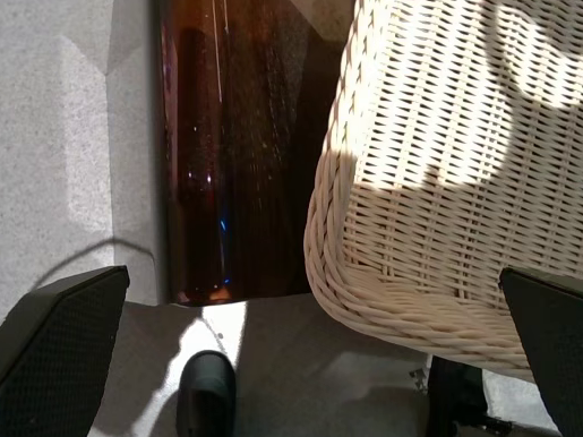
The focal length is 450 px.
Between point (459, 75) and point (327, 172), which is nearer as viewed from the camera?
point (327, 172)

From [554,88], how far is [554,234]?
0.097 m

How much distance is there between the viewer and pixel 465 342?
0.195 metres

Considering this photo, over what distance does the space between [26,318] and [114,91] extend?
0.514m

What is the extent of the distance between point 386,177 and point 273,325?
34.5 centimetres

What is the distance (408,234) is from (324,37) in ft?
0.390

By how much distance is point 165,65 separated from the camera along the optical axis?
9.11 inches

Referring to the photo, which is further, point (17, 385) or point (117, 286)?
point (117, 286)

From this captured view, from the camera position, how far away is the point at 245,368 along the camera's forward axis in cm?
53.3

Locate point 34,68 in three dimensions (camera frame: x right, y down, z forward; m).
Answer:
(-0.306, -0.179, 0.519)

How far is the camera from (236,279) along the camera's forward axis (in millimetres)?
211

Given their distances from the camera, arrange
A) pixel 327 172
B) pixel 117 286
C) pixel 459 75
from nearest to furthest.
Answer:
pixel 117 286 → pixel 327 172 → pixel 459 75

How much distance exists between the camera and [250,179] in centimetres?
22.4

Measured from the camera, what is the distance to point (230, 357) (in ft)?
1.742

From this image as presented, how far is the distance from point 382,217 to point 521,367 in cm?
9.8

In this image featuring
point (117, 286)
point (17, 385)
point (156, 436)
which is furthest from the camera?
point (156, 436)

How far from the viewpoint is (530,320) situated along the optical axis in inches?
4.09

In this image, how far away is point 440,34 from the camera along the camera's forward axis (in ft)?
0.917

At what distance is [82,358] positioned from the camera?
0.282 ft

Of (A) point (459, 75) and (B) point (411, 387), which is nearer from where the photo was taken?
(A) point (459, 75)

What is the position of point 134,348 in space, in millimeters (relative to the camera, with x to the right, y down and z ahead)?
(-186, 153, 509)

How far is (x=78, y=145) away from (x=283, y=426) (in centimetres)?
41.8

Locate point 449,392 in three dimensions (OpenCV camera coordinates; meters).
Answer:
(0.194, 0.215, 0.549)
